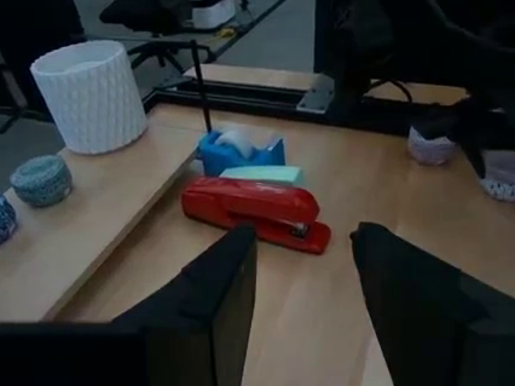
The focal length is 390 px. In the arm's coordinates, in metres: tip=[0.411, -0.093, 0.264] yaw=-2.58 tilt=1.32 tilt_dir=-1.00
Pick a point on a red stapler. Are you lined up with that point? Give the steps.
Red stapler: at (256, 212)
Where the gripper would land if it went straight down: below the image
Gap right in the image ≈ -0.029 m
Gap up in the image ≈ 0.252 m
Image right, in the arm's axes = (cos(yaw), sin(yaw)) = (cos(-2.58), sin(-2.58)) = (-0.846, -0.533)
Image up, in the arm's axes = (-sin(yaw), cos(yaw)) = (0.533, -0.846)
Move = gap right × image right + gap up × image up = -0.029 × (-0.846, -0.533) + 0.252 × (0.533, -0.846) = (0.159, -0.198) m
Target = tip + move = (0.411, -0.093) + (0.159, -0.198) = (0.570, -0.291) m
Distance to move = √(0.159² + (-0.198)²) = 0.254 m
Lined up (within 0.02 m)? 0.254 ≥ 0.02, so no
